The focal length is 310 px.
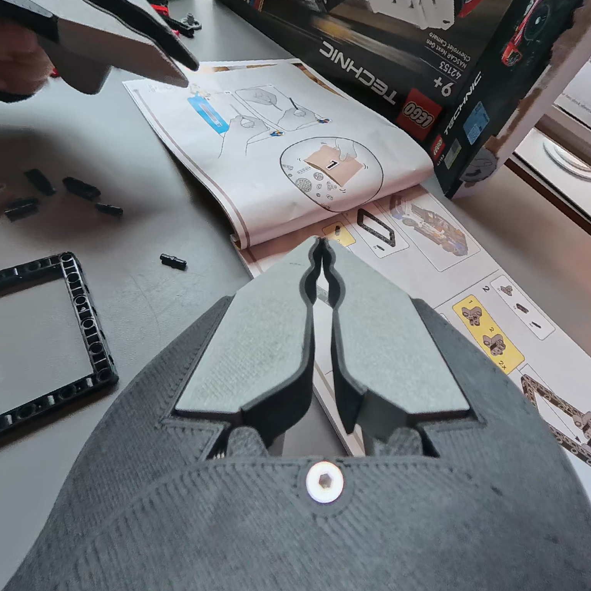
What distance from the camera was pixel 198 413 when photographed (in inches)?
2.70

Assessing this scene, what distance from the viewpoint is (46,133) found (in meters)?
0.25

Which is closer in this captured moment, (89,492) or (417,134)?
(89,492)

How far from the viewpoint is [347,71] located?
1.094ft

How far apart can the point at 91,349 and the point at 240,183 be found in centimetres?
13.2

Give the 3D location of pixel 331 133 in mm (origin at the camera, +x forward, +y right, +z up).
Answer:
(264, 34, 148)

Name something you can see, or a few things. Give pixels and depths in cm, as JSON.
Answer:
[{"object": "open instruction booklet", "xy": [273, 147], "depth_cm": 24.8}, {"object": "tiny black pin", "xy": [173, 260], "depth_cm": 21.1}]

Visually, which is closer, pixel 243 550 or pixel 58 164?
pixel 243 550

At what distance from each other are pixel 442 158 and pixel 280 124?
0.540 feet

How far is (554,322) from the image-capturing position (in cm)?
23.5

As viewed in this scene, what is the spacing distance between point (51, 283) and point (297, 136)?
206mm

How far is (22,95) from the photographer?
237mm

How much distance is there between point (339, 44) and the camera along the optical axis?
1.050ft

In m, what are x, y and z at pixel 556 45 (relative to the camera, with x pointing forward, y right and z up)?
(0.168, 0.167, 0.160)

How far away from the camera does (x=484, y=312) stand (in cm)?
22.6

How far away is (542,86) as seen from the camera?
187mm

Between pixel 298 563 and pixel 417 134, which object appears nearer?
pixel 298 563

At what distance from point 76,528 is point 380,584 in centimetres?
4.6
